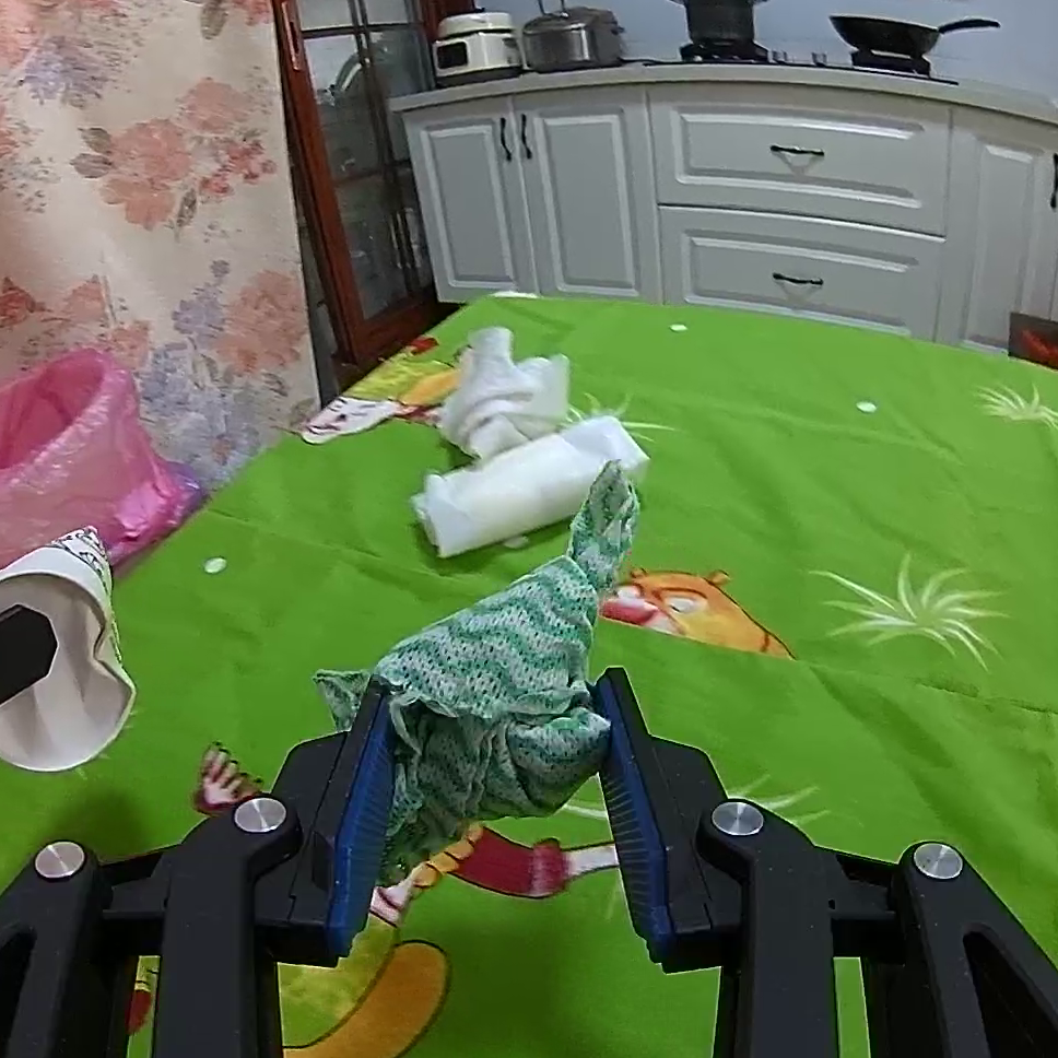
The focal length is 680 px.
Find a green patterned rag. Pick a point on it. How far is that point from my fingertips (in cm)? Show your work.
Where the fingertips would meet: pixel (502, 712), depth ≈ 12.9 cm
Green patterned rag: pixel (494, 723), depth ≈ 10.3 cm
Ahead = object depth − fingertip depth = 10.3 − 12.9 = -2.6 cm
Right of the fingertips ≈ -0.1 cm
Down from the fingertips ≈ -0.6 cm
Distance = √(ahead² + right² + down²) = √((-2.6)² + (-0.1)² + (-0.6)²) = 2.7 cm
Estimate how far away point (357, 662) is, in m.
0.238
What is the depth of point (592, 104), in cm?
146.3
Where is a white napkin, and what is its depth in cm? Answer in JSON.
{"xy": [501, 402], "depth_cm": 29.8}
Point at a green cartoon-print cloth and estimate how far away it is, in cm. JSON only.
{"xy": [968, 599], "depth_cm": 20.6}
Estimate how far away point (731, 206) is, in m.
1.450
